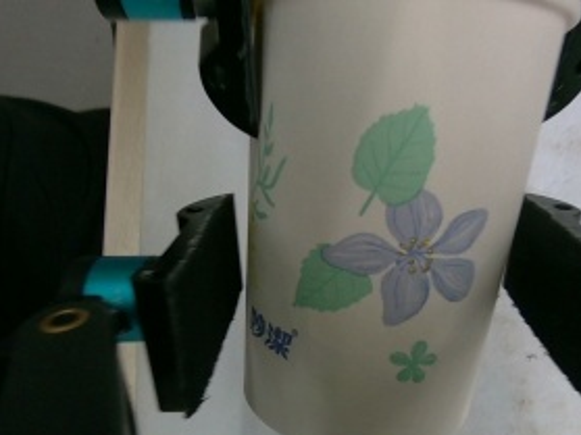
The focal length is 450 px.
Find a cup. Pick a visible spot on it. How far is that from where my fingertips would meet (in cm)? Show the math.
Where the fingertips would meet: pixel (372, 275), depth: about 11.2 cm
Cup: pixel (396, 157), depth: about 6.4 cm
Ahead = object depth - fingertip depth = 6.4 - 11.2 = -4.8 cm
Right of the fingertips: about 0.0 cm
Down from the fingertips: about -2.0 cm
Distance = sqrt(ahead^2 + right^2 + down^2) = sqrt((-4.8)^2 + 0.0^2 + (-2.0)^2) = 5.2 cm
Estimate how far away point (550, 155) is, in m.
0.220
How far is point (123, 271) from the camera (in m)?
0.072
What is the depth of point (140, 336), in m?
0.071
